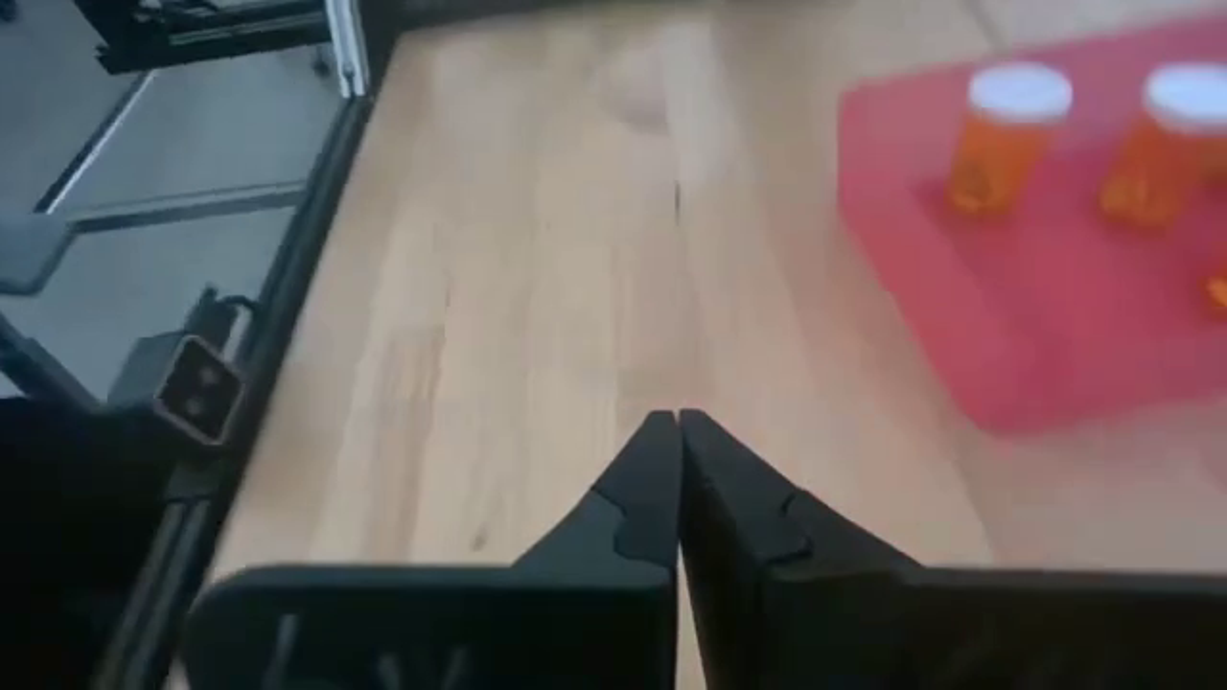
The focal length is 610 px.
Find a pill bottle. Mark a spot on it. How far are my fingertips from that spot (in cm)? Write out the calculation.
Where the fingertips would meet: at (674, 447), depth ≈ 10.9 cm
Pill bottle: at (1020, 94), depth ≈ 30.2 cm
Ahead = object depth − fingertip depth = 30.2 − 10.9 = 19.3 cm
Right of the fingertips ≈ 19.2 cm
Down from the fingertips ≈ -14.2 cm
Total distance = √(ahead² + right² + down²) = √(19.3² + 19.2² + (-14.2)²) = 30.7 cm
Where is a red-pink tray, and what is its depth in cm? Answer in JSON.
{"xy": [1070, 332], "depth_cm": 28.9}
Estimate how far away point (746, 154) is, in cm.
40.3
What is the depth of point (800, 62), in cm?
46.1
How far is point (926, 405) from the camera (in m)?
0.276
